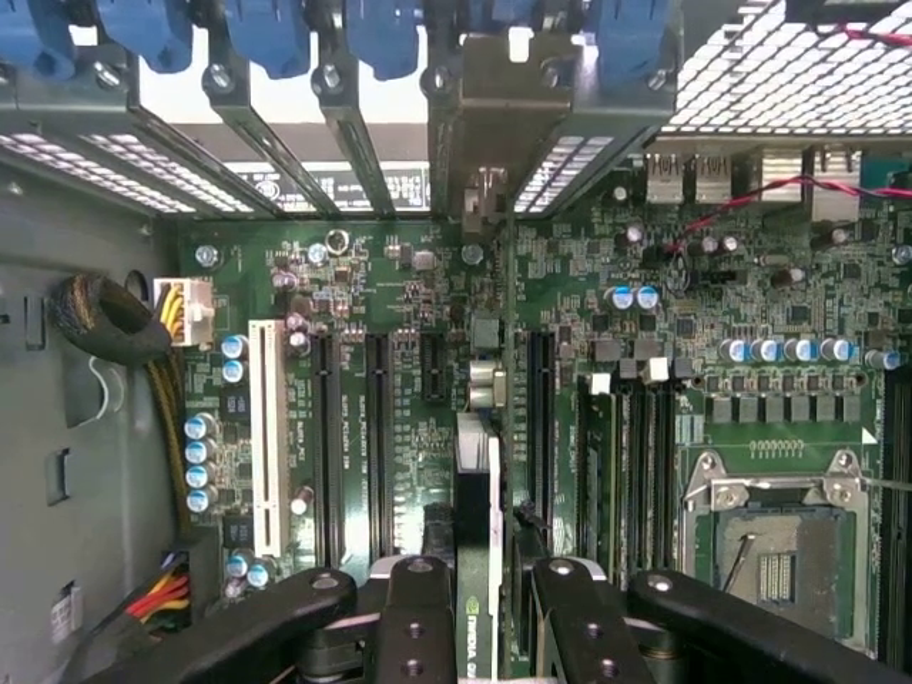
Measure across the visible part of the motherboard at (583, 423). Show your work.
Real size ≈ 27.1 cm
Edge pixels: (188, 437), (884, 414)
Size in the image = √((884 − 188)² + (437 − 414)²) = 696 px
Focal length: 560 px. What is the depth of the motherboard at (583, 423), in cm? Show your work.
Depth = focal length × real size / size in the image = 560 × 27.1 / 696 = 21.8 cm
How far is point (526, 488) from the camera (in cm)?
21.6
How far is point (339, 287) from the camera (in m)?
0.213
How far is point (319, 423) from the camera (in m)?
0.213
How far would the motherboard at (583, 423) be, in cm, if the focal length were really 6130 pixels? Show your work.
Depth = focal length × real size / size in the image = 6130 × 27.1 / 696 = 238.7 cm
